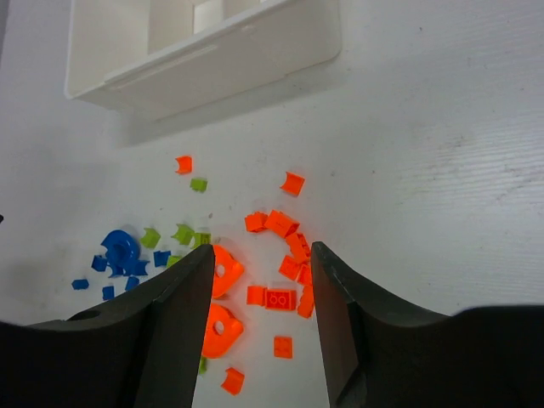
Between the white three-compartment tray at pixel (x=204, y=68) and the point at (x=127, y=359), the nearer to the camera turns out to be the point at (x=127, y=359).
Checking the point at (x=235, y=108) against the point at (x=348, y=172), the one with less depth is the point at (x=348, y=172).
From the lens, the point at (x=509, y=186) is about 21.8 centimetres away.
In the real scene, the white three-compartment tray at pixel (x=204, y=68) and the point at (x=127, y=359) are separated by 26.6 centimetres, point to point.
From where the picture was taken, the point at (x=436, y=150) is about 24.2 centimetres away.
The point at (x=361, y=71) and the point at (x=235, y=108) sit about 12.6 centimetres from each other.
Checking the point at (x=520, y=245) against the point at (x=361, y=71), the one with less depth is the point at (x=520, y=245).
